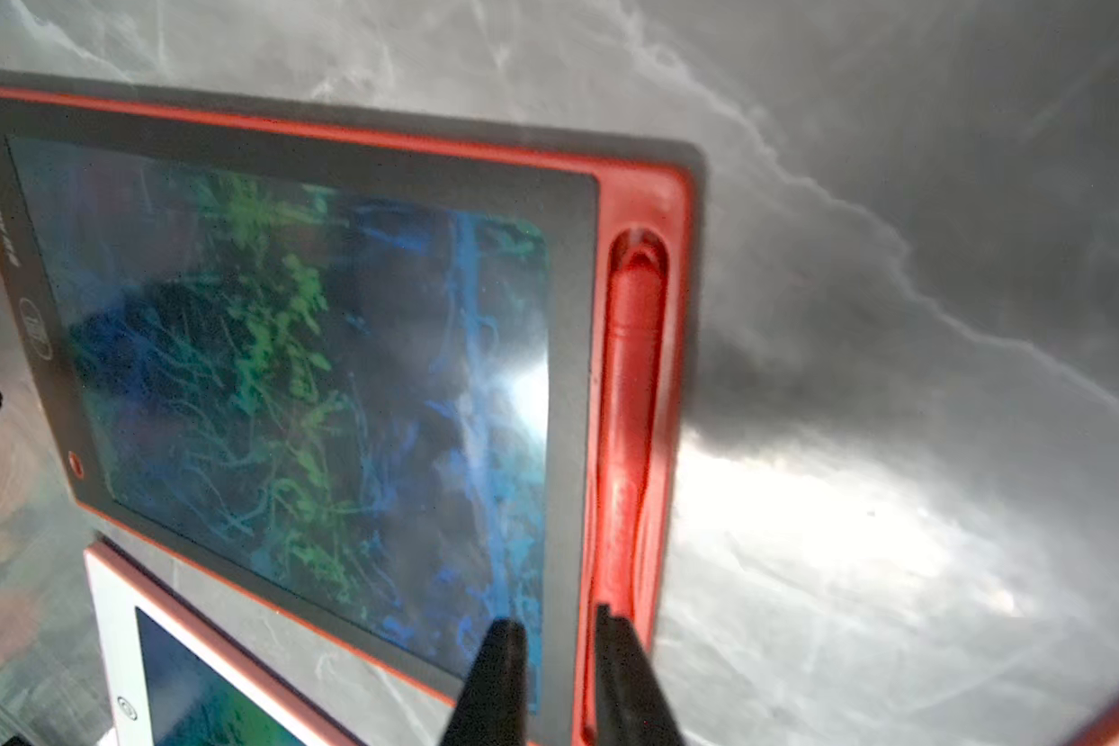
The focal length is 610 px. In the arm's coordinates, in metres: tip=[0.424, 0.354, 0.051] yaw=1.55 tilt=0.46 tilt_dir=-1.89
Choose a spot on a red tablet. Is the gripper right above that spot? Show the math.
Red tablet: at (355, 330)
Spot straight below the gripper: (595, 533)
Gap right in the image: about -0.057 m
Gap up in the image: about 0.032 m
Image right, in the arm's axes = (cos(yaw), sin(yaw)) = (cos(1.55), sin(1.55)) = (0.021, 1.000)
Image up, in the arm's axes = (-sin(yaw), cos(yaw)) = (-1.000, 0.021)
Move = gap right * image right + gap up * image up = -0.057 * (0.021, 1.000) + 0.032 * (-1.000, 0.021) = (-0.033, -0.056) m
New position = tip + move = (0.424, 0.354) + (-0.033, -0.056) = (0.391, 0.298) m
Distance to move = sqrt((-0.033)^2 + (-0.056)^2) = 0.065 m
Lined up (within 0.02 m)? 0.065 >= 0.02, so no
